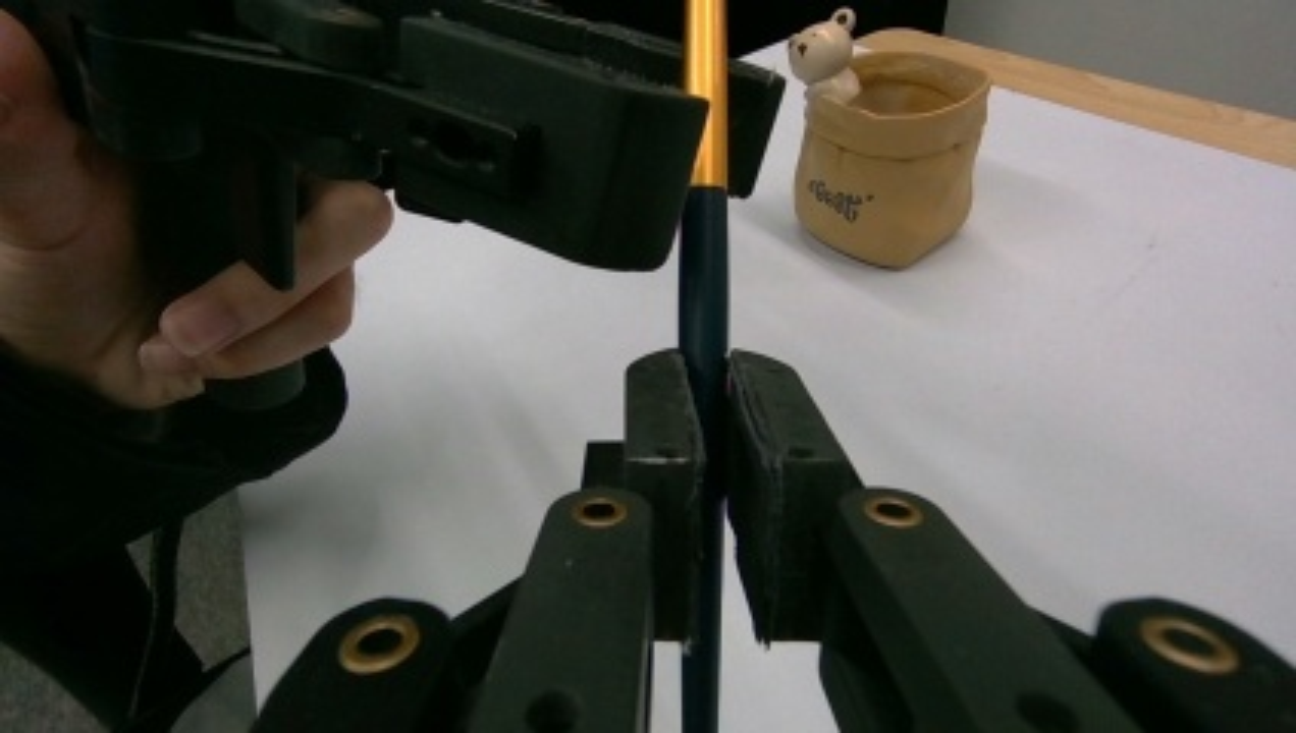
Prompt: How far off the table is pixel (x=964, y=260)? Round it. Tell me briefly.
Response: Relative to the table, the height of pixel (x=964, y=260) is 0 inches.

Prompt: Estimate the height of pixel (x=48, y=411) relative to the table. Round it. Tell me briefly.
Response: Pixel (x=48, y=411) is 4 inches above the table.

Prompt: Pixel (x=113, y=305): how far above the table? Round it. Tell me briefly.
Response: Measured up from the table, pixel (x=113, y=305) is at 5 inches.

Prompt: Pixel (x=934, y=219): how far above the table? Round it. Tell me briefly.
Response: Relative to the table, the height of pixel (x=934, y=219) is 1 inch.

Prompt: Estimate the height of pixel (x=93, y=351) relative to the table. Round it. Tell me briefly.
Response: Measured up from the table, pixel (x=93, y=351) is at 4 inches.

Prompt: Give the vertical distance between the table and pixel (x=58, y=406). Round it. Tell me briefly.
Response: Relative to the table, the height of pixel (x=58, y=406) is 4 inches.

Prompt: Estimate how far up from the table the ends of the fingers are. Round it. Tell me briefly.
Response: The fingertips are 5 inches off the table.

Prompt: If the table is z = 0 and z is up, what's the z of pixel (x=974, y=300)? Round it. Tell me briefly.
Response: Pixel (x=974, y=300) is 0 inches above the table.

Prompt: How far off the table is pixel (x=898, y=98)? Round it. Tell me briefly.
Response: Pixel (x=898, y=98) is 2 inches above the table.

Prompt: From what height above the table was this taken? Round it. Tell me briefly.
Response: The camera is 8 inches above the table.

